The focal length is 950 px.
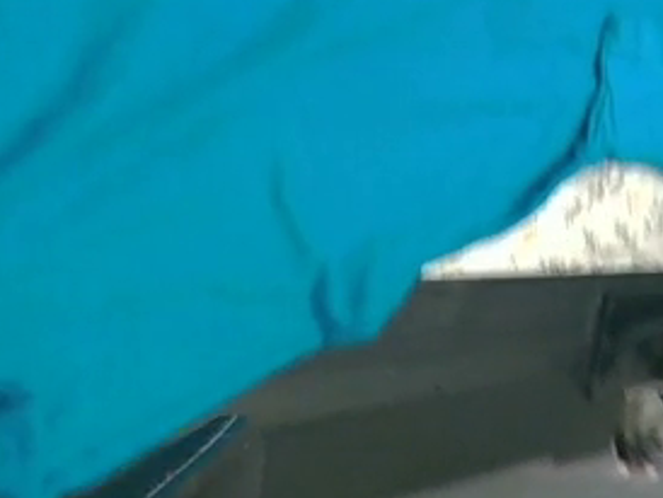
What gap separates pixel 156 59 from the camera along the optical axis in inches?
14.10

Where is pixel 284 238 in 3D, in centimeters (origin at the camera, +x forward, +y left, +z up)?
(41.1, 1.9, 0.4)

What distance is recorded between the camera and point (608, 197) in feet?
1.812

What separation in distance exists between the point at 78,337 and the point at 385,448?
18.2 centimetres

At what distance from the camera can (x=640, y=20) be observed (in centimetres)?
52.4

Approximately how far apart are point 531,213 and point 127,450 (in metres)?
0.241

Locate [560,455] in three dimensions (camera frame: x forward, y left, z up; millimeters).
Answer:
(587, -146, -132)

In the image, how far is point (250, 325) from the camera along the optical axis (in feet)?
1.348

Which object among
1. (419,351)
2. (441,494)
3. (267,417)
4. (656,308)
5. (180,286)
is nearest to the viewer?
(180,286)

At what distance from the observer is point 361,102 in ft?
1.375

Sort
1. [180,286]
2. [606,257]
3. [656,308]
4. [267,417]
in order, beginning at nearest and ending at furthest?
[180,286] → [267,417] → [606,257] → [656,308]

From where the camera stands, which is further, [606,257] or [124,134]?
[606,257]

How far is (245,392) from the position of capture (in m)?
0.419

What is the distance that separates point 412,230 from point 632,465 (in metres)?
0.305

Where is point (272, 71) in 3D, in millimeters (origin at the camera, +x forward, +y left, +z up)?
(387, 22, 69)

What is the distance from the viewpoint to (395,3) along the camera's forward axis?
0.417 m

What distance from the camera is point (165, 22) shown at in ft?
1.170

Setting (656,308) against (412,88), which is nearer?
(412,88)

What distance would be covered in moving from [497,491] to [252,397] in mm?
203

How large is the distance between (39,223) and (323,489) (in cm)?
19.6

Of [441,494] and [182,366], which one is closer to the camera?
[182,366]

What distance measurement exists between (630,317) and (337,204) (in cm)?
26.4

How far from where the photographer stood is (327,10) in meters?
0.397
